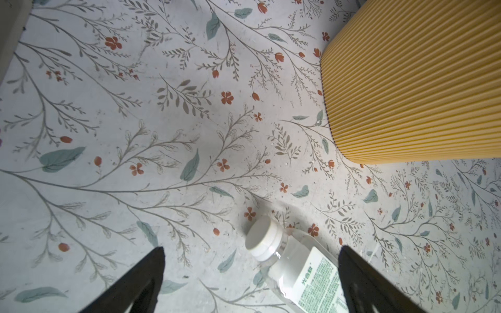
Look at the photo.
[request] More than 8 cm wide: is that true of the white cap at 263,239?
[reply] Nope.
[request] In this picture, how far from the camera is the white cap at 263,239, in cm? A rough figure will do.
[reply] 17 cm.
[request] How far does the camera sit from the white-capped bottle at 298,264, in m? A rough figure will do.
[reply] 0.17 m.
